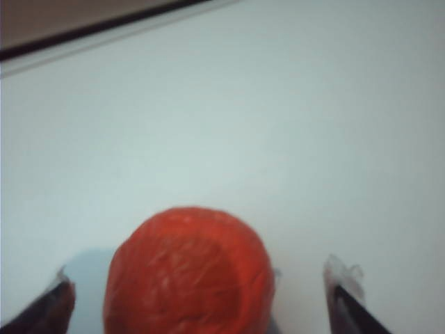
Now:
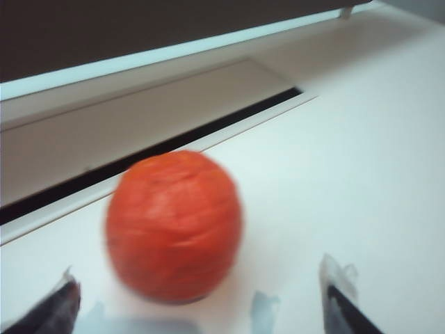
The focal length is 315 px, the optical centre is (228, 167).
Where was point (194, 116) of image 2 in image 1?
[107, 10]
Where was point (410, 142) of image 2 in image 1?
[323, 51]
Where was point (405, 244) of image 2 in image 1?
[275, 134]
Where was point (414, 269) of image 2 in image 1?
[275, 153]
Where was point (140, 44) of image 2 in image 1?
out of view
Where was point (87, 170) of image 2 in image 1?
out of view
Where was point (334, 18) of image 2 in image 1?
out of view
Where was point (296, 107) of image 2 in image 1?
[219, 10]
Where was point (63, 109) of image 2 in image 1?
out of view
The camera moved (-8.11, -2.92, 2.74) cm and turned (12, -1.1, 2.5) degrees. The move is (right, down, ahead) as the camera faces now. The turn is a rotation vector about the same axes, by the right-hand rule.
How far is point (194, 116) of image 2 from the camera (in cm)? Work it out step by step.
Match in image 1: (107, 10)
Lens distortion: small
Without the rotation = (107, 10) rotated by (-12, 1.1, -2.5) degrees = (118, 91)
Parallax in x = 118 - 194 = -76 px
Pixels from centre = 118 - 228 = -110 px
Depth = (focal length * move right - pixels from centre * move ahead) / parallax = (315 * (-8.11) - (-110) * 2.74) / (-76) = (-2554.65 - (-301.4)) / (-76) = -2253.25 / (-76) = 29.6 cm
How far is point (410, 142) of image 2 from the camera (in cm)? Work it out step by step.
Match in image 1: (323, 51)
Lens distortion: small
Without the rotation = (323, 51) rotated by (-12, 1.1, -2.5) degrees = (321, 117)
Parallax in x = 321 - 410 = -89 px
Pixels from centre = 321 - 228 = 93 px
Depth = (focal length * move right - pixels from centre * move ahead) / parallax = (315 * (-8.11) - 93 * 2.74) / (-89) = (-2554.65 - 254.82) / (-89) = -2809.47 / (-89) = 31.6 cm
